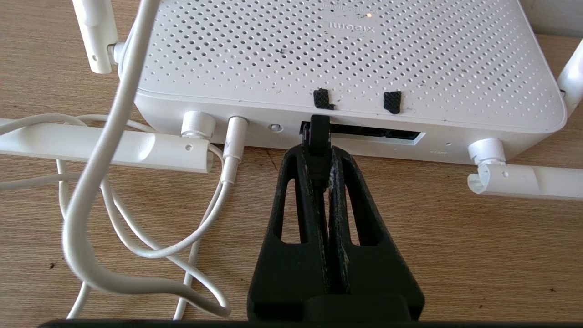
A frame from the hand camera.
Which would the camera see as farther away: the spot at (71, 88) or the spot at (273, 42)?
For the spot at (71, 88) versus the spot at (273, 42), the deeper object is the spot at (71, 88).

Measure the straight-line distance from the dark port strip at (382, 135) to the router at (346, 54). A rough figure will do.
The segment joining the dark port strip at (382, 135) and the router at (346, 54) has a length of 4 cm.

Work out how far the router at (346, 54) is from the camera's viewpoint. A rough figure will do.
The router at (346, 54) sits 14 cm from the camera.

